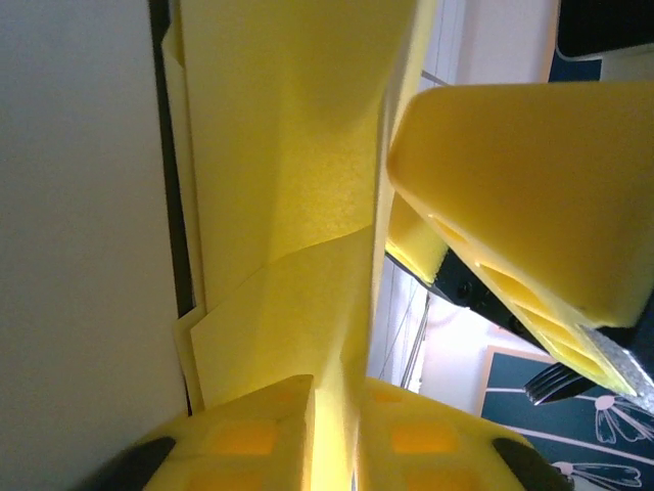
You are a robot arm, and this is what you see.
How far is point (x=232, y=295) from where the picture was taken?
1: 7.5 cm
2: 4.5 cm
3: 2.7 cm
1
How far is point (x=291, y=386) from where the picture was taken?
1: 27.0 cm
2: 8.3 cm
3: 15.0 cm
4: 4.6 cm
2
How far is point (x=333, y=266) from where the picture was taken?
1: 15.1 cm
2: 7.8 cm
2
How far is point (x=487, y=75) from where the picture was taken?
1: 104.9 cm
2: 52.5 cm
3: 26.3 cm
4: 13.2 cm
2
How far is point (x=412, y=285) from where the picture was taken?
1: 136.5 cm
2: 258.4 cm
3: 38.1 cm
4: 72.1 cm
3
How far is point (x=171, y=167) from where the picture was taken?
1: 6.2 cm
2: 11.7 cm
1
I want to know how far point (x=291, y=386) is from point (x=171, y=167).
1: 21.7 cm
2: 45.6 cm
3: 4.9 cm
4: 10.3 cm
3
